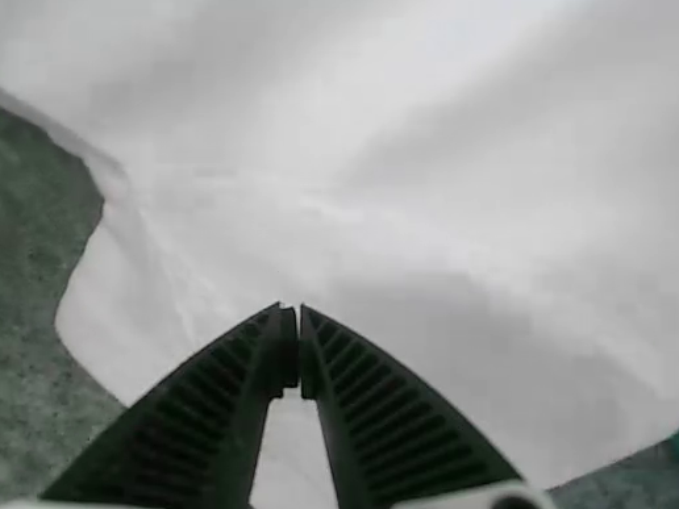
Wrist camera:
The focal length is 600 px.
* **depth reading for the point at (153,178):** 0.14 meters
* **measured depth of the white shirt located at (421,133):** 0.14 meters
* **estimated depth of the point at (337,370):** 0.11 meters
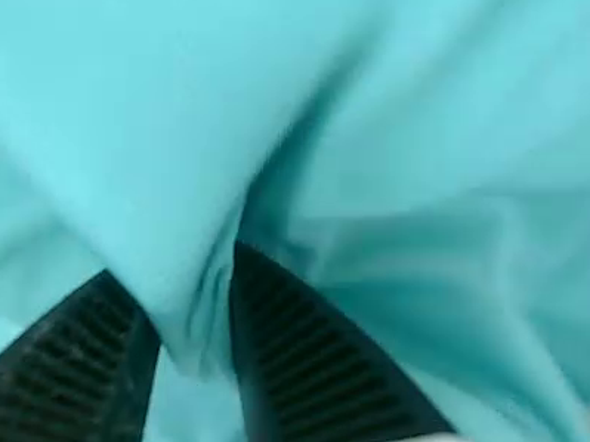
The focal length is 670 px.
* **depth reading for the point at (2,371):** 0.09 meters
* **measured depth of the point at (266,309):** 0.11 meters
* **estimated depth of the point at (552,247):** 0.15 meters
